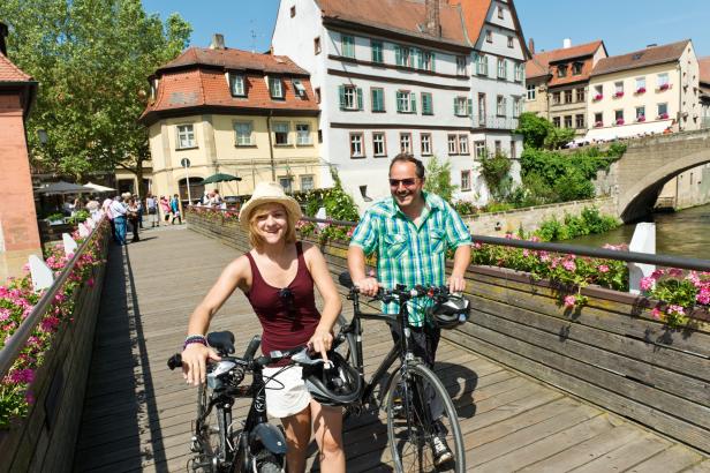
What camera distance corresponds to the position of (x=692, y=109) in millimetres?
52875

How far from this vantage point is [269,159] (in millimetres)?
32094

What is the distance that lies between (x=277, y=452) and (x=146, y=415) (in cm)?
299

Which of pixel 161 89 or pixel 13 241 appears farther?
pixel 161 89

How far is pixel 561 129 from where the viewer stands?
1848 inches

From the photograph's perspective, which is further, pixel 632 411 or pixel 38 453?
pixel 632 411

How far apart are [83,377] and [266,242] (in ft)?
11.9

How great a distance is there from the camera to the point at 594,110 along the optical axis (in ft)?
176

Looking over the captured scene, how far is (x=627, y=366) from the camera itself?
3.74 meters

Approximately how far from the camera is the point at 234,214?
1602cm

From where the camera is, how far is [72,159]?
34.7 m

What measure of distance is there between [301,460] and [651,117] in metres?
58.3

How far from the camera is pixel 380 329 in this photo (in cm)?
682

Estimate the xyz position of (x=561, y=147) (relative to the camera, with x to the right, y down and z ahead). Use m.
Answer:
(20.17, -8.71, 49.34)

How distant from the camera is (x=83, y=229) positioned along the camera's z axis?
10820 mm

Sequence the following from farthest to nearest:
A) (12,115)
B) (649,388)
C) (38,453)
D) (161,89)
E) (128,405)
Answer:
(161,89) > (12,115) > (128,405) > (649,388) > (38,453)

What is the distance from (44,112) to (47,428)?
3873cm

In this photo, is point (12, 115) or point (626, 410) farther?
point (12, 115)

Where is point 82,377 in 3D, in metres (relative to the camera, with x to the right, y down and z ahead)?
(-2.74, 1.42, 5.09)

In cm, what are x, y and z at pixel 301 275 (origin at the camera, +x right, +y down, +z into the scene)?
(-29, 21, 274)

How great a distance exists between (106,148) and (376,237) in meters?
39.5

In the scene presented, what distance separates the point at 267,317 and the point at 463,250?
1.45 m

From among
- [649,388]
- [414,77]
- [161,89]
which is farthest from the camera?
[414,77]
